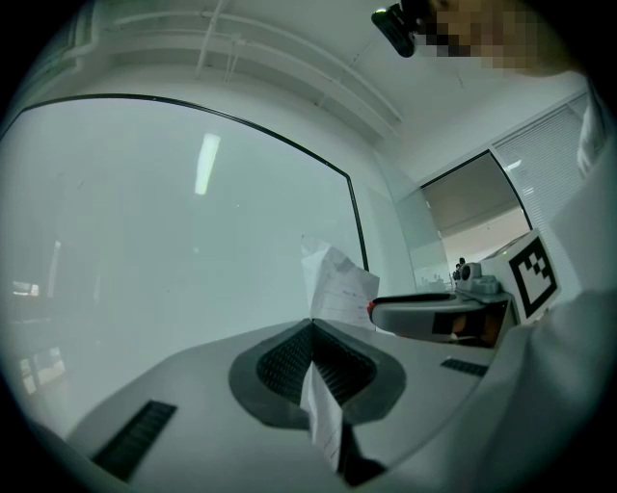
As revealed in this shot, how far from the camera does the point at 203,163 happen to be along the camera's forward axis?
0.181m

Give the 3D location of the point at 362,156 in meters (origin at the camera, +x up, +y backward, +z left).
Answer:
(1.042, -1.471, -0.618)

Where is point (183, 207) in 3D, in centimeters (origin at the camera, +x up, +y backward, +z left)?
(5.1, -15.2, 16.4)

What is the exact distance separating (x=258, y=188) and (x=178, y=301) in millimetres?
202

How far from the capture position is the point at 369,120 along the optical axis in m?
1.464

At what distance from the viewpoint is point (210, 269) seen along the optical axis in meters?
0.157

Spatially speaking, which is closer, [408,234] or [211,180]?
[211,180]

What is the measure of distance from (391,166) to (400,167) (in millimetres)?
788

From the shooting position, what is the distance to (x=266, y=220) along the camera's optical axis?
22.2 cm

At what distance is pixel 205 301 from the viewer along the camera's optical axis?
0.469 feet

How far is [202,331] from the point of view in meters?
0.130

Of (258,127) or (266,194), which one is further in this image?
(258,127)

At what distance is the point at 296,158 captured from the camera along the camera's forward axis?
31.5 cm

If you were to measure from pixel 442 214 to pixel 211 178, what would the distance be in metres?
3.441

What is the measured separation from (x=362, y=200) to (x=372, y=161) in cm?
95.8

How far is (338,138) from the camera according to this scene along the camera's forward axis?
129.9 cm

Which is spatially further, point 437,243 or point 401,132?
point 401,132

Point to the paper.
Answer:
[336,284]
